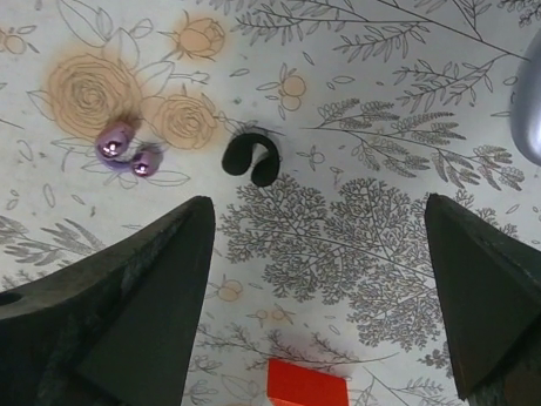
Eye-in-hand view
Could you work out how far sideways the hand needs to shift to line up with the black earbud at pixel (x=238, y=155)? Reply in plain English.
That's 37 millimetres to the left.
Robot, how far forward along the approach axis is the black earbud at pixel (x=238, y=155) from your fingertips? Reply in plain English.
About 61 millimetres along the axis.
